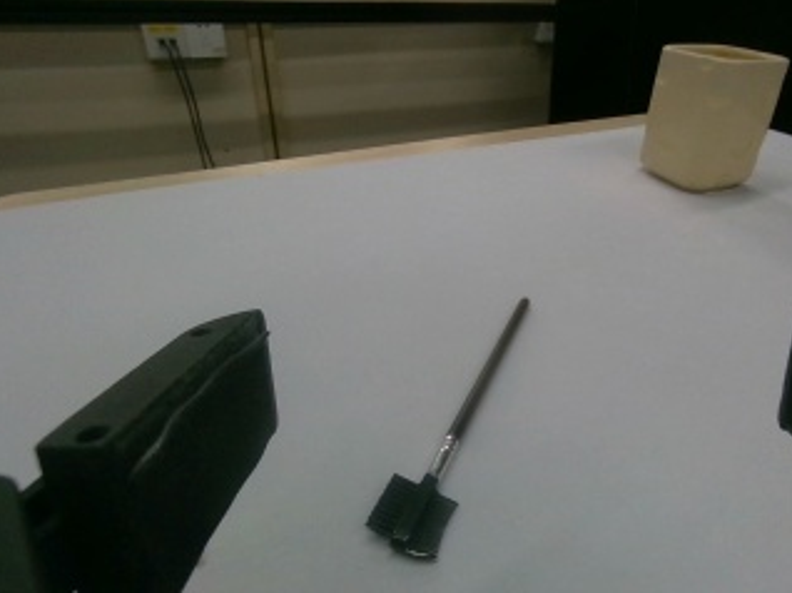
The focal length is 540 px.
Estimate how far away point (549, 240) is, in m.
0.38
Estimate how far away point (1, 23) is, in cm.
81.9
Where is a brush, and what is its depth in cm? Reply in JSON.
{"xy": [412, 512], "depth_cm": 18.1}
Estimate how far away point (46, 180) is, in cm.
121.5
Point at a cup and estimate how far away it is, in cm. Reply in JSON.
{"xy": [716, 85], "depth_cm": 41.9}
